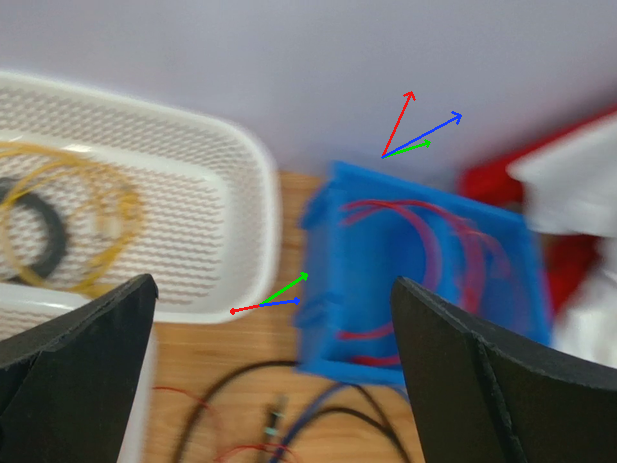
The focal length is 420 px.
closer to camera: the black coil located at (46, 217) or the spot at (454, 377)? The spot at (454, 377) is nearer the lens.
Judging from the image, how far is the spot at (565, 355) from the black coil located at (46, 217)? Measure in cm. Roughly 47.5 centimeters.
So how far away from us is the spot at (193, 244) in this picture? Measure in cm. It's about 49.1 centimeters away.
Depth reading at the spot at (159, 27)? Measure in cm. Its depth is about 37.5 centimeters.
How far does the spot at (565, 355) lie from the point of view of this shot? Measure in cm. It's roughly 8.7 centimeters from the lens.
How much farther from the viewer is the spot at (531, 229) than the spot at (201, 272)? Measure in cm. Looks like 10.9 centimeters.
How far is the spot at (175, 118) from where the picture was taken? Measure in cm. Looks like 46.4 centimeters.
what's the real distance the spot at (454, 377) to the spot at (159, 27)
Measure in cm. Close to 39.3 centimeters.
